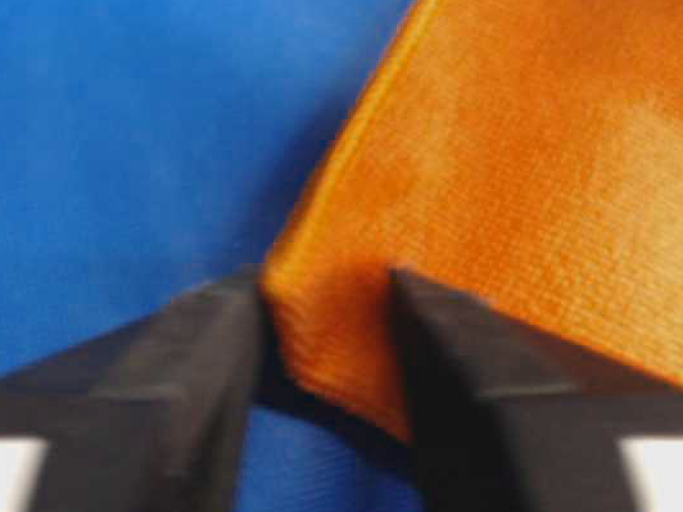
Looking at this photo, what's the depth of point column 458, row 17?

19.9cm

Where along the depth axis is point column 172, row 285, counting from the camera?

17.2cm

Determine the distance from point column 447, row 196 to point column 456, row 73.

3.2cm

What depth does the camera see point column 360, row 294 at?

17.3cm

